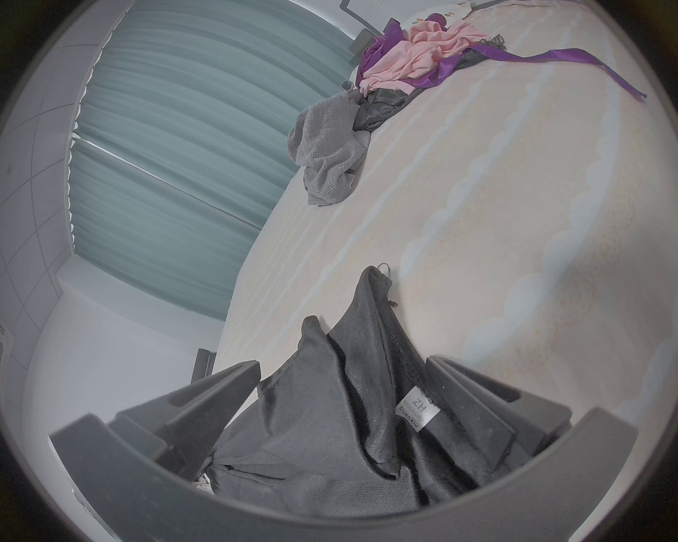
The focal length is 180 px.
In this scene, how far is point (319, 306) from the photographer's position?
0.202 metres

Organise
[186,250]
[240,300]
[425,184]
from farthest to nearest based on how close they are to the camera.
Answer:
[186,250] → [240,300] → [425,184]

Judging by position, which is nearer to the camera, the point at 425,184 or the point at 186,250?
the point at 425,184

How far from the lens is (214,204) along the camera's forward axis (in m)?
1.329

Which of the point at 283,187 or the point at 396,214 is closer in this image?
the point at 396,214

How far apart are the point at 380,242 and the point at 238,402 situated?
0.505 feet

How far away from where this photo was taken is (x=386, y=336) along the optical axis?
10.4 cm

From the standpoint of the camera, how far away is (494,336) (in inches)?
2.69

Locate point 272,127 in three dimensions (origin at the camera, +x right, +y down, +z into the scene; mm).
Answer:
(-485, -1046, 1079)

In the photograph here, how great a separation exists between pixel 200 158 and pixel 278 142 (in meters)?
0.635

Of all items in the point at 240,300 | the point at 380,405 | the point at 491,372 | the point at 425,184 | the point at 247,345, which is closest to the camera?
the point at 491,372

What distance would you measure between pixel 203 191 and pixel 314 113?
1.518 m

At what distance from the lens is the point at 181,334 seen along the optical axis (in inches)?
69.43

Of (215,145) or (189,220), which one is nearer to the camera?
(215,145)

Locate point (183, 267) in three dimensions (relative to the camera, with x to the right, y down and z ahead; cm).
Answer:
(-167.1, -4.5, 160.5)

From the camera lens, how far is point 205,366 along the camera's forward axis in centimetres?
175.6

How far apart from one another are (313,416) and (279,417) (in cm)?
7.4

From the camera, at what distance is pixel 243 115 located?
38.03 inches

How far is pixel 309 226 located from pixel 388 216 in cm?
20.5

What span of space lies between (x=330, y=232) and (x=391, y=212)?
10.9 centimetres

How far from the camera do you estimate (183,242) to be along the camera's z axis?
4.737 ft

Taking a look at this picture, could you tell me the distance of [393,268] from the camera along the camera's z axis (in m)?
0.139

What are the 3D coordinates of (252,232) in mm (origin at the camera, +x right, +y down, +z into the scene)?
(-793, -360, 1573)
